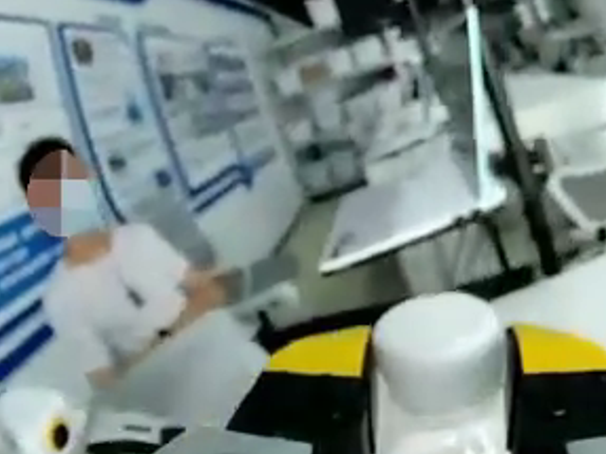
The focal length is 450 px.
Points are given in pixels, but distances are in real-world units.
The spot at 286,220 lies at a distance from the spot at 178,3 of about 2.15 meters.
The spot at 283,55 lies at a distance from the spot at 560,410 of about 5.30 meters.
The spot at 184,20 lies at a distance from the spot at 516,26 of about 3.40 meters.
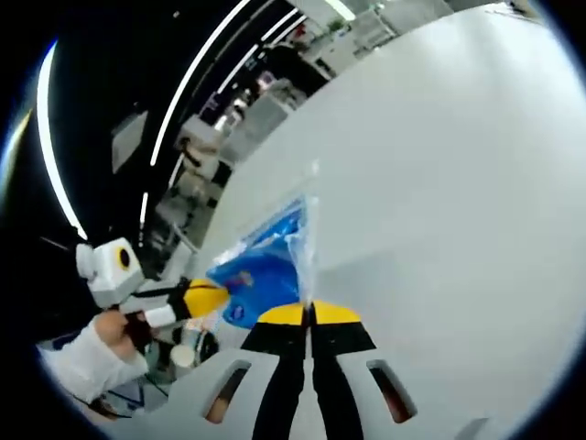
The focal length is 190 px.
The spot at 231,337 lies at a distance from the spot at 194,88 of about 5.14 meters.
The spot at 403,252 lies at a distance from the spot at 164,114 of about 4.91 meters.
The spot at 418,336 lies at a distance from the spot at 222,224 of about 0.74 meters.
